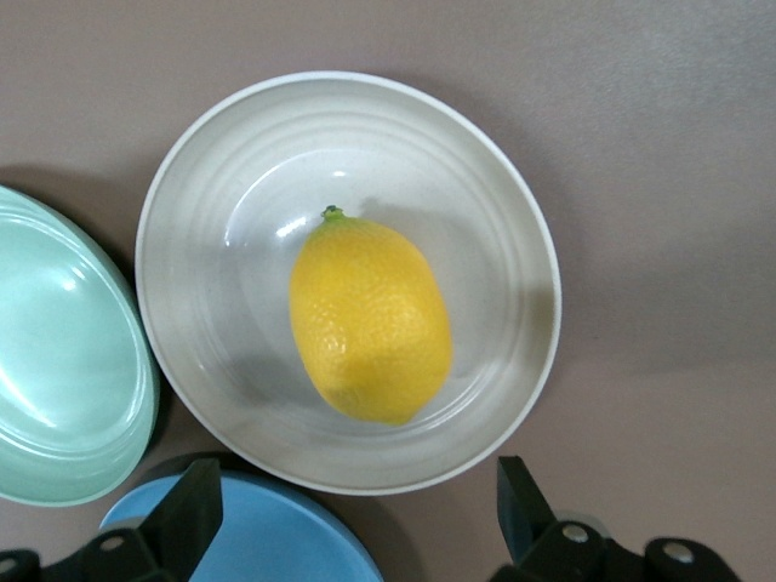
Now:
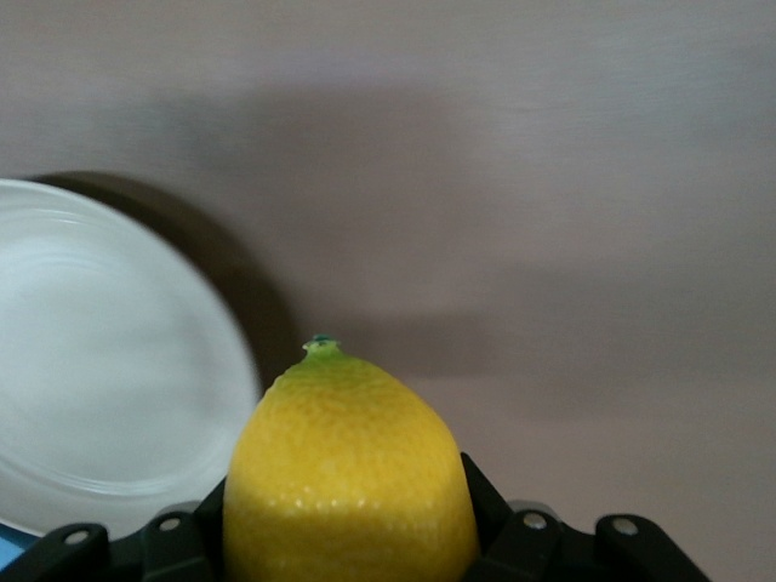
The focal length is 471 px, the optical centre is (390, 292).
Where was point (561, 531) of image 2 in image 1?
on the gripper
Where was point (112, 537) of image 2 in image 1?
on the gripper
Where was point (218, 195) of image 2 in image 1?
[434, 67]
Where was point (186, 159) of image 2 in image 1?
[398, 38]
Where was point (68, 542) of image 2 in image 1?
on the gripper
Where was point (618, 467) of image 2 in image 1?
out of view
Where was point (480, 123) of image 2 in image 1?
out of view
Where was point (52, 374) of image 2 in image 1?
[281, 304]
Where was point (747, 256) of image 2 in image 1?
out of view
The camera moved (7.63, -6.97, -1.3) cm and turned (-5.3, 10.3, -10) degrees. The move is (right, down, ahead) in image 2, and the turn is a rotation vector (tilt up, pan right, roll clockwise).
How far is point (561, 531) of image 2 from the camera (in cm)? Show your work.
Match in image 1: it moves with the camera, so can't triangulate
Depth by eye ≈ 10.6 cm
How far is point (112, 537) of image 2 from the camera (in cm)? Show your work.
Match in image 1: it moves with the camera, so can't triangulate
Depth by eye ≈ 24.7 cm
